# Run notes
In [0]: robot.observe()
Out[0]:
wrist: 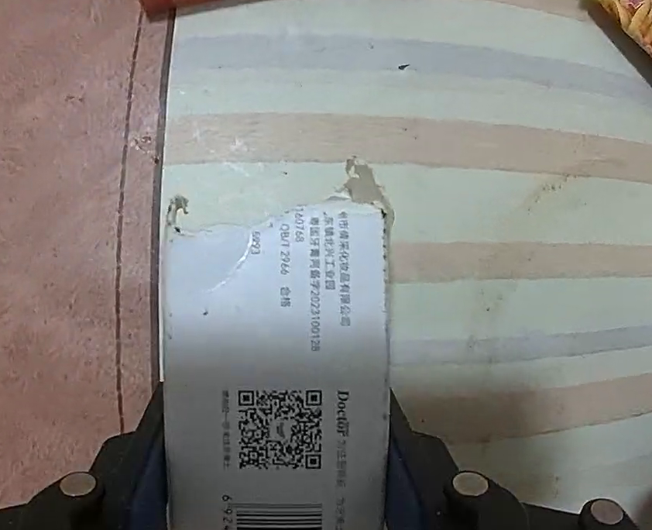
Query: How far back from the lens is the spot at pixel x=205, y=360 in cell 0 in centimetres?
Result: It's 9.1 centimeters away.
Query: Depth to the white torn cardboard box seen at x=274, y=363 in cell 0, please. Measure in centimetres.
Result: 9.2 centimeters or so.
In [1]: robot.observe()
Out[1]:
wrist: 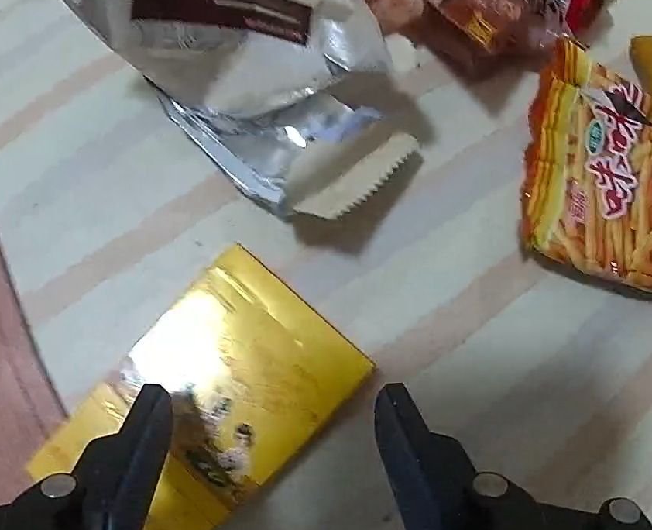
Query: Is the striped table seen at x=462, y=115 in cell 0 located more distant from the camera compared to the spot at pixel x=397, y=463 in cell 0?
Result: yes
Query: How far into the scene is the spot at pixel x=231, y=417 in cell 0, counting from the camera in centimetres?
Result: Looks like 9.0 centimeters.
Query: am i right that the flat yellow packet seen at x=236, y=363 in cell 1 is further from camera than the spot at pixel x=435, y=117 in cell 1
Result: no
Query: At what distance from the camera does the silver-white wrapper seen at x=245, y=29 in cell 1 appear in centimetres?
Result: I'd estimate 11.6 centimeters.
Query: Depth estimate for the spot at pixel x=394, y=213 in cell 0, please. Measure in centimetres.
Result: I'd say 13.0 centimeters.
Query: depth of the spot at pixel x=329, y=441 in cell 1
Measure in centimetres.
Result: 13.0 centimeters.
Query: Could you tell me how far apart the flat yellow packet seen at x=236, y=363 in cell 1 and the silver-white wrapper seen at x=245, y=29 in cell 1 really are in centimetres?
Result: About 9.2 centimeters, straight-line.
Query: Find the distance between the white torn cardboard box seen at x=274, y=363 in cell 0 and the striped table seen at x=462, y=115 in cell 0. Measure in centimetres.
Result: I'd say 9.4 centimeters.
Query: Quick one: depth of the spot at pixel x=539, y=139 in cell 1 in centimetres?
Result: The camera is 13.7 centimeters from the spot at pixel x=539, y=139 in cell 1.
